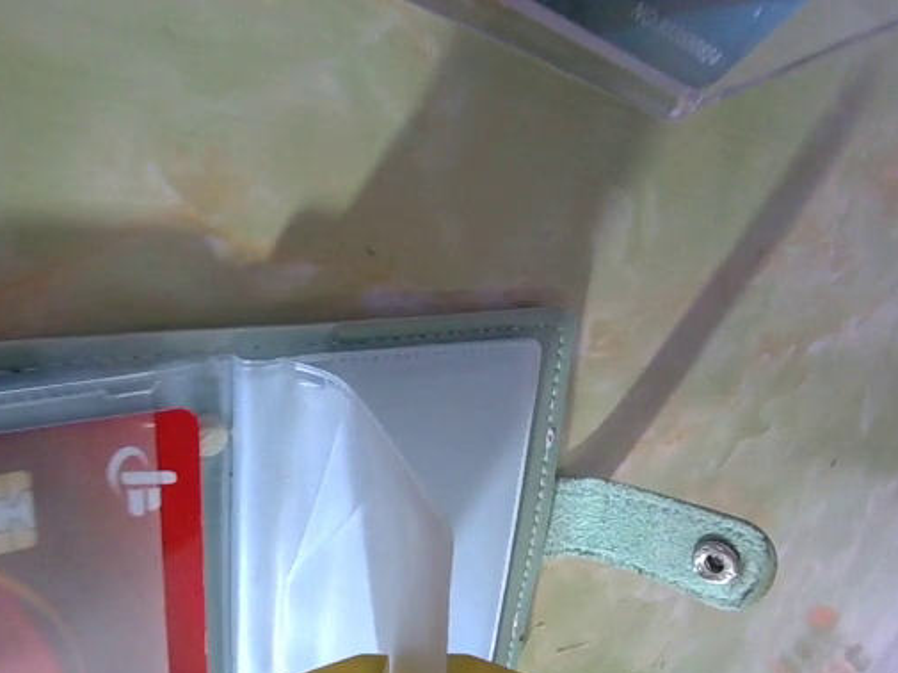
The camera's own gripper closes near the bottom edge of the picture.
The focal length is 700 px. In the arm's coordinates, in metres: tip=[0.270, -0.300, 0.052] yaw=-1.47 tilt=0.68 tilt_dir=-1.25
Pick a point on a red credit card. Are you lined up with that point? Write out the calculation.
Red credit card: at (13, 570)
Where the gripper would land if lowered vertically: (307, 557)
Gap right in the picture ~ -0.041 m
Gap up in the picture ~ 0.013 m
Picture right, in the arm's axes = (cos(yaw), sin(yaw)) = (cos(-1.47), sin(-1.47)) = (0.101, -0.995)
Picture up, in the arm's axes = (-sin(yaw), cos(yaw)) = (0.995, 0.101)
Move = gap right * picture right + gap up * picture up = -0.041 * (0.101, -0.995) + 0.013 * (0.995, 0.101) = (0.009, 0.042) m
Target = tip + move = (0.270, -0.300) + (0.009, 0.042) = (0.279, -0.258) m
Distance to move = sqrt(0.009**2 + 0.042**2) = 0.043 m
Lined up (within 0.02 m)? 0.043 >= 0.02, so no
